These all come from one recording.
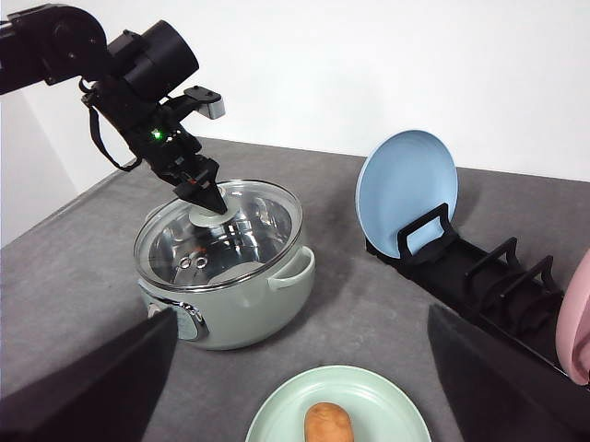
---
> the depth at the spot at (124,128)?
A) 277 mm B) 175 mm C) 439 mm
C
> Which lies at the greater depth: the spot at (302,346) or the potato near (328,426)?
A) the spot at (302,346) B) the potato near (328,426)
A
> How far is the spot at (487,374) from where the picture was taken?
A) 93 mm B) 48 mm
A
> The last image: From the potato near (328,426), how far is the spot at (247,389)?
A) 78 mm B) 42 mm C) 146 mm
C
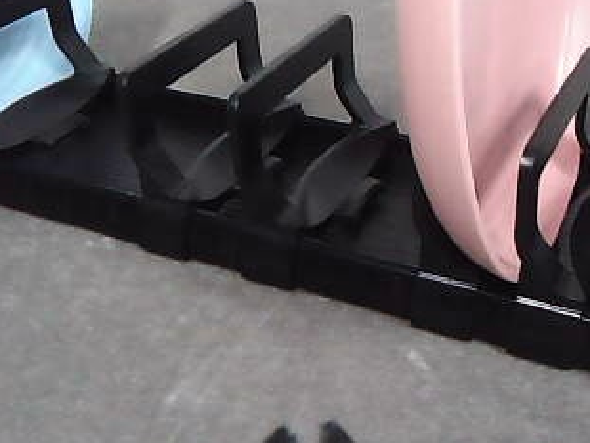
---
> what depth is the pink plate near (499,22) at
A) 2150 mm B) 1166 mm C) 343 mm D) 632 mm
C
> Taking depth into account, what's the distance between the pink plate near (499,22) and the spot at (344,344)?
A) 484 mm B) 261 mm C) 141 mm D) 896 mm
C
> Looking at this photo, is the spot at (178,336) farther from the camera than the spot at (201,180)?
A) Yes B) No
B
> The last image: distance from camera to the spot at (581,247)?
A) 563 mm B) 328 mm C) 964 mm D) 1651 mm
B
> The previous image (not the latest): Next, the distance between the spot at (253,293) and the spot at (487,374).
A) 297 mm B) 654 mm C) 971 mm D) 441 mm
D
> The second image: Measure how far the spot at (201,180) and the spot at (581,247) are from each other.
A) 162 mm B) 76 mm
A
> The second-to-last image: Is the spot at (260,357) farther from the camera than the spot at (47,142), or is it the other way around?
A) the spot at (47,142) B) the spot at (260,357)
A
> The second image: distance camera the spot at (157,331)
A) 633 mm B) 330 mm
B
